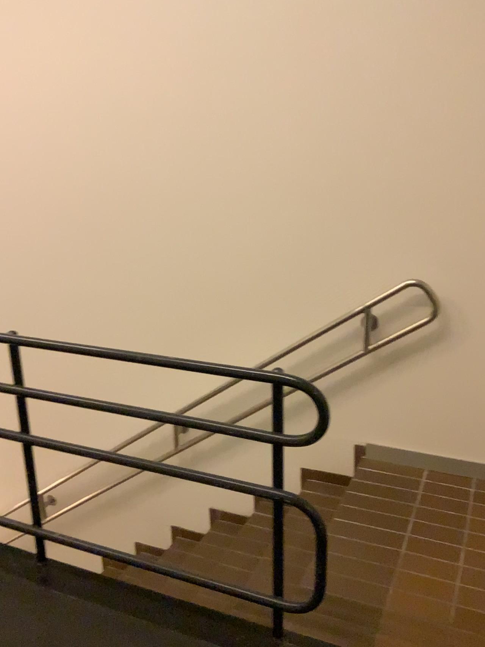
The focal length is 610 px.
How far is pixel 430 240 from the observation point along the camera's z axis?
252cm

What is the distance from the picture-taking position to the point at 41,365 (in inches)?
135

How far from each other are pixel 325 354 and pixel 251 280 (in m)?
0.50

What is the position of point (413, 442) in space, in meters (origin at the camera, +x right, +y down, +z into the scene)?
(0.79, 0.55, 2.82)

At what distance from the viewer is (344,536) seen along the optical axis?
237cm

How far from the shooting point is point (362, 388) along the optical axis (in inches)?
112

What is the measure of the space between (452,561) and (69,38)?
2.86 meters

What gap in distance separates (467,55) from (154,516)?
292cm

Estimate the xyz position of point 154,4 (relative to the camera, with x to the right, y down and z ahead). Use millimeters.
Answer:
(-395, -1433, 2720)

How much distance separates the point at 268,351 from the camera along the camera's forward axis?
3000 mm

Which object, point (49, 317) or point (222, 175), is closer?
point (222, 175)

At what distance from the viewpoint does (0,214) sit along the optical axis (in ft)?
11.4

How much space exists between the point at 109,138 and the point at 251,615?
2.26 m

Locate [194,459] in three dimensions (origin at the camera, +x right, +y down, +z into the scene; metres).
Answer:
(-0.26, 0.73, 3.26)

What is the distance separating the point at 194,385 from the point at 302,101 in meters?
1.57

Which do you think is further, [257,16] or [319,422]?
[257,16]

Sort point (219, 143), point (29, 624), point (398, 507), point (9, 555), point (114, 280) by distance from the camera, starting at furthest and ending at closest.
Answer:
point (114, 280), point (219, 143), point (398, 507), point (9, 555), point (29, 624)

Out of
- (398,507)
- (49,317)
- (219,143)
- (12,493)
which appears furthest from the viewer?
(12,493)

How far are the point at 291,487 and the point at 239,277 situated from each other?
43.0 inches

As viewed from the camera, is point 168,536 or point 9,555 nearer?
point 9,555

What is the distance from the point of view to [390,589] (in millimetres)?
2069

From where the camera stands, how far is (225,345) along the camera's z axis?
10.2 ft

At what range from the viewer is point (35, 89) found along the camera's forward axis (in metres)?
3.13
